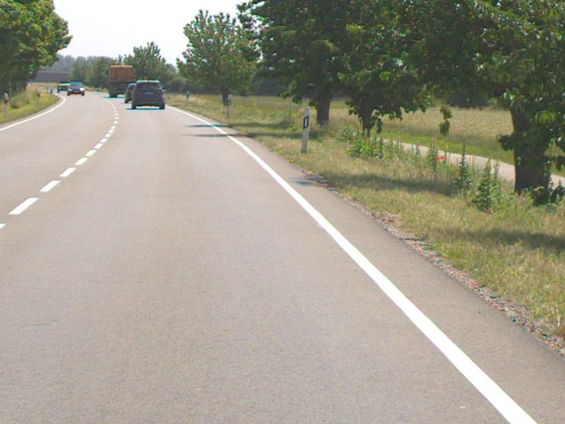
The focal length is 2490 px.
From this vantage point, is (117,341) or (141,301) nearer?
(117,341)

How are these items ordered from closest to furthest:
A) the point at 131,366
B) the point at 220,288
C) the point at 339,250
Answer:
the point at 131,366 → the point at 220,288 → the point at 339,250

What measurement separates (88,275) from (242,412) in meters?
7.86

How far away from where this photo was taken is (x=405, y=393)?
12.3m

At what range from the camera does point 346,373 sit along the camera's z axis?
13.1m

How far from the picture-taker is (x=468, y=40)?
3985 centimetres

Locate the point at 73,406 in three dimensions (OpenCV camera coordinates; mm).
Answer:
(-977, 903, 11668)

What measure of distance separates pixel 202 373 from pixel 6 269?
7011 mm

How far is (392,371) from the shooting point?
13.3 metres

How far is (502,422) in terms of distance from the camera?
11.3 m

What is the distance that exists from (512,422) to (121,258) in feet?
33.2

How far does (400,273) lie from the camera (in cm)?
2005

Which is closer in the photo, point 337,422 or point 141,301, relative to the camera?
point 337,422

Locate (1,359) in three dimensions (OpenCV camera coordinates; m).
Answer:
(-1.55, 0.81, 13.73)

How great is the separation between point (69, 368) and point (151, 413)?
5.81 ft

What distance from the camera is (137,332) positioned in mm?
15172

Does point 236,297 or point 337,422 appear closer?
point 337,422

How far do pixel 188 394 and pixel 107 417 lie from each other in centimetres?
94

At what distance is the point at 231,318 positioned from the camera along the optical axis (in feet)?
52.6

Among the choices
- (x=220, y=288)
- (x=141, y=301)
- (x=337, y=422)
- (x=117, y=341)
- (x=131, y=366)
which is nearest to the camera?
(x=337, y=422)

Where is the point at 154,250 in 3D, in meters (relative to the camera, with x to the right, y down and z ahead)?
(-1.14, 0.34, 22.29)

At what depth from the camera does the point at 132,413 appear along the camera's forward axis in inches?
453

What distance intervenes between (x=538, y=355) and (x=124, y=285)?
203 inches
